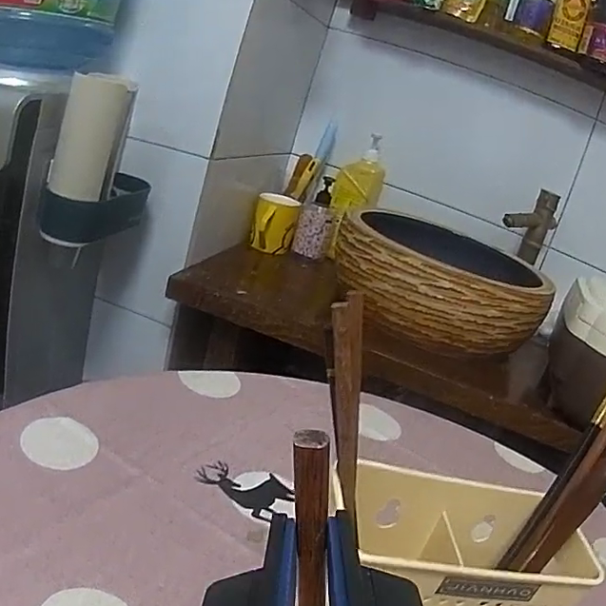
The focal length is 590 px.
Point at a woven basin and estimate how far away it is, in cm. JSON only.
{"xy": [429, 281], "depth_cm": 81.0}
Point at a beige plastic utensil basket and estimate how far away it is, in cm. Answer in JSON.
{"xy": [434, 530], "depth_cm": 31.3}
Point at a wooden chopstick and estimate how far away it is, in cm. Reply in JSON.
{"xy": [312, 603], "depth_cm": 12.2}
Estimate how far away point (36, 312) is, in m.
0.839
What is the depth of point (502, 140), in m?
1.085
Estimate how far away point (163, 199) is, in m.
0.902
